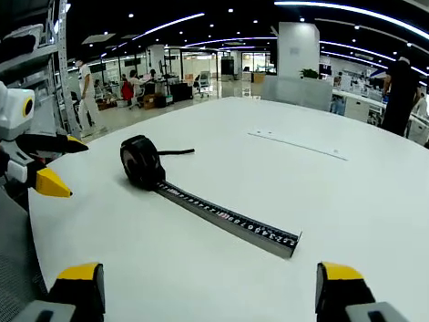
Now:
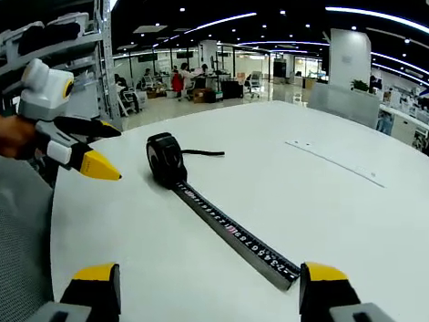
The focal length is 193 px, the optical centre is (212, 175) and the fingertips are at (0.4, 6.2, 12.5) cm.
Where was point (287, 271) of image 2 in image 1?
[287, 240]
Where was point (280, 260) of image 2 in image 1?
[276, 233]
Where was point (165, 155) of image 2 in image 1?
[143, 157]
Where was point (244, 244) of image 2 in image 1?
[239, 226]
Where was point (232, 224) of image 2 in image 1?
[223, 211]
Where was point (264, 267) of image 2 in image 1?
[262, 241]
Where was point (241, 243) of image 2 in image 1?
[236, 225]
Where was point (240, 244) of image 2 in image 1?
[235, 227]
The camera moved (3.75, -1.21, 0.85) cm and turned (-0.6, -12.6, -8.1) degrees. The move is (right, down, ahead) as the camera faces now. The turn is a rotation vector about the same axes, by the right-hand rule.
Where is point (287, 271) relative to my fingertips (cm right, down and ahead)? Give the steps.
Same point in image 1: (287, 240)
Lens distortion: too large to triangulate
Estimated depth: about 17.4 cm
Right of the camera: about 7.9 cm
Down from the camera: about 10.1 cm
Offset = (right, down, depth) - fingertips = (7.9, 10.1, 17.4) - (0.4, 6.2, 12.5) = (7.5, 3.9, 4.9) cm
Is that point where the fingertips would close? no
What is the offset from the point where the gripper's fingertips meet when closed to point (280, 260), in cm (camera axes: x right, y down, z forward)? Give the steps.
Same point in image 1: (276, 233)
Lens distortion: too large to triangulate
Estimated depth: about 18.9 cm
Right of the camera: about 7.4 cm
Down from the camera: about 9.3 cm
Offset = (right, down, depth) - fingertips = (7.4, 9.3, 18.9) - (0.4, 6.2, 12.5) = (7.0, 3.1, 6.4) cm
Is that point where the fingertips would close? no
